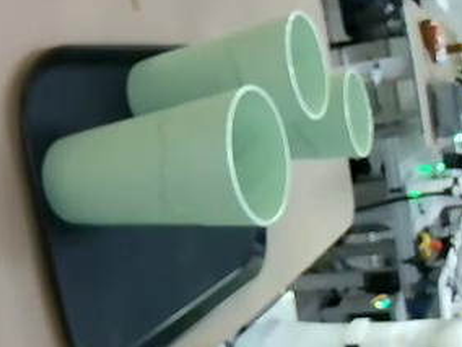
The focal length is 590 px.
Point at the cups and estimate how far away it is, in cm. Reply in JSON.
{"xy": [174, 160], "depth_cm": 34.4}
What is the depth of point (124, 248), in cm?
48.4
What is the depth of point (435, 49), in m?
2.133
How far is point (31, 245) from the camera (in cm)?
39.9
